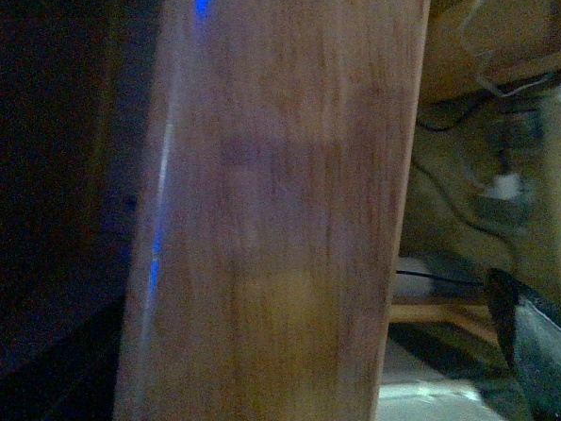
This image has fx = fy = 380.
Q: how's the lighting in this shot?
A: It's dim, with the left side almost completely dark.
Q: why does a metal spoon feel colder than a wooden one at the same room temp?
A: Metal conducts heat away from your hand faster than wood does.
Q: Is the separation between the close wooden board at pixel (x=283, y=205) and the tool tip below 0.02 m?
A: nope
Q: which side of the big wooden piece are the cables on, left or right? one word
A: Right
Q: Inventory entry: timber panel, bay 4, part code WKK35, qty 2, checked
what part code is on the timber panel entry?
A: WKK35
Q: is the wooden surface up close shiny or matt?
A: It's shiny, with visible reflections on it.
